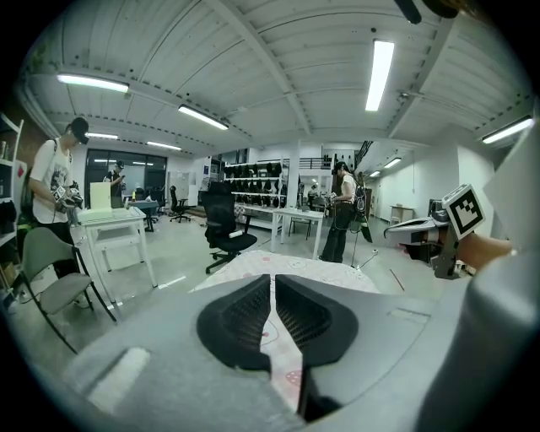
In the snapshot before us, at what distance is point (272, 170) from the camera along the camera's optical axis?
299.9cm

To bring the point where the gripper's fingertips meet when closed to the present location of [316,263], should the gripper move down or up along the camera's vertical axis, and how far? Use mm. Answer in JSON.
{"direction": "down", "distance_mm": 171}

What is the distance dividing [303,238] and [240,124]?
3293mm

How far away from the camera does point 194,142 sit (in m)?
3.679

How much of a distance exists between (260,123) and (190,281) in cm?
350.4

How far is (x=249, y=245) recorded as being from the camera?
145.6 cm

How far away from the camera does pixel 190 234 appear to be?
2.620 meters

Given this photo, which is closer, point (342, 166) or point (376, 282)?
point (376, 282)

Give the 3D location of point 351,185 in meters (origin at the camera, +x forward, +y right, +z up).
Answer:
(1.599, 1.120, 0.408)

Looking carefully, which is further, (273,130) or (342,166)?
(273,130)

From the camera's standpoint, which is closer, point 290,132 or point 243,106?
point 243,106

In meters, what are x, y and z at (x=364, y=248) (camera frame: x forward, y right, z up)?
(2.449, 2.102, -0.775)

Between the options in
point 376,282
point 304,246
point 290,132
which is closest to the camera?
point 376,282

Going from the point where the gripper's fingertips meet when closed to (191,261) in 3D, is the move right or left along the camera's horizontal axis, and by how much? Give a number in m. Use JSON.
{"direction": "left", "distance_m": 1.162}

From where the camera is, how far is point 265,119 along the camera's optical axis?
2.595 meters

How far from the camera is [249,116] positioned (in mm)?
2461

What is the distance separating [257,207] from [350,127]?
3.008 m

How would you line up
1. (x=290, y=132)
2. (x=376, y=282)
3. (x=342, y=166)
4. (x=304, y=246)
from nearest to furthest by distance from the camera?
(x=376, y=282)
(x=342, y=166)
(x=304, y=246)
(x=290, y=132)

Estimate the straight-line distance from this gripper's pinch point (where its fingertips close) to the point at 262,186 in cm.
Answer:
318.8

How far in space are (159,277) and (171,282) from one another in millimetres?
210

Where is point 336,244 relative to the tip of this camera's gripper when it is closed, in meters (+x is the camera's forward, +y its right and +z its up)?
(1.627, 0.945, -0.391)

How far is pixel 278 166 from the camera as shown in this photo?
287.2 cm

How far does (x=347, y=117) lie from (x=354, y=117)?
16.2cm

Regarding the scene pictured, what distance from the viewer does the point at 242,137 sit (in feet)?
10.682

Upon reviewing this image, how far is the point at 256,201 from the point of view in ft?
10.969

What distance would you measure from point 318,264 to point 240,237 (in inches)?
47.27

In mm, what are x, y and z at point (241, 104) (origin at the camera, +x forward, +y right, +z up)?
(2028, -590, 2182)
